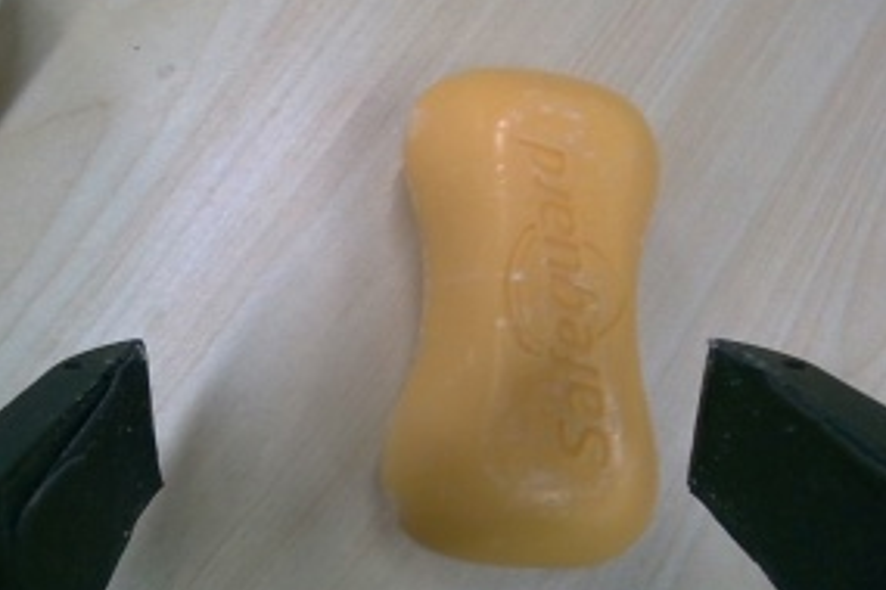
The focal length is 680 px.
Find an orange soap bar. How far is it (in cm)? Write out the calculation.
Location: (520, 476)
Edge pixels: (520, 72), (520, 563)
Size in pixels = 563 − 72 = 491 px
Physical size ≈ 8.8 cm
Distance = focal length × physical size ÷ size in pixels = 680 × 8.8 ÷ 491 = 12.2 cm
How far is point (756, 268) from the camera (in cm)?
15.3
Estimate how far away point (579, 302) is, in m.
0.118
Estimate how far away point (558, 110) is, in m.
0.122
